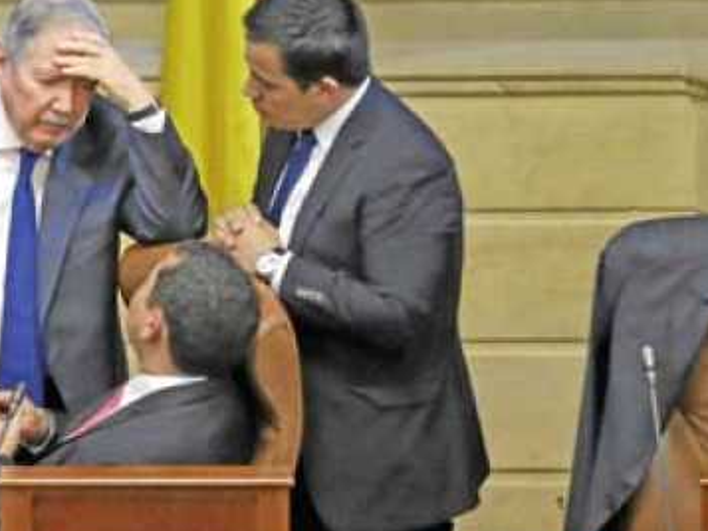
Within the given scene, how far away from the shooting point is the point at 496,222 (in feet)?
68.5

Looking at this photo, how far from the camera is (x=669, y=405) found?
14.7 m

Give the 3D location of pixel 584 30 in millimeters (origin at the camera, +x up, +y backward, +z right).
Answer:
(622, -21752, 609)

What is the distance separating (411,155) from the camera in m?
14.5

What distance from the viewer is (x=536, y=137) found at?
20.7 metres

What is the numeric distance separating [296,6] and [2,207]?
623mm

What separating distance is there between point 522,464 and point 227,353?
7.62 meters

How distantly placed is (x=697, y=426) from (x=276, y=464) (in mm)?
1371

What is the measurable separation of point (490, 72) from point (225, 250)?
6768 mm

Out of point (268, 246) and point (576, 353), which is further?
point (576, 353)

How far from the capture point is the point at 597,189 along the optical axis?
20752 mm

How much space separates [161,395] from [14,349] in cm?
90

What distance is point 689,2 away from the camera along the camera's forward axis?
21815 millimetres

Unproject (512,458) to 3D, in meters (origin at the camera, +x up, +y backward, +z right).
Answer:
(-0.49, -20.99, 0.41)

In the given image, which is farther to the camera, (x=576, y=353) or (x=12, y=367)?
(x=576, y=353)

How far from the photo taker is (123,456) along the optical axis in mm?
13296

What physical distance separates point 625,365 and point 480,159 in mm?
6065

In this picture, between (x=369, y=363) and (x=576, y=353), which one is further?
(x=576, y=353)

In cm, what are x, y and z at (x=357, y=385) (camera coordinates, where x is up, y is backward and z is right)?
(-21, -1456, 1)

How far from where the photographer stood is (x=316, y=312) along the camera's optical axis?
1425 centimetres

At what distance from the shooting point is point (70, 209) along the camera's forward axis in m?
14.3
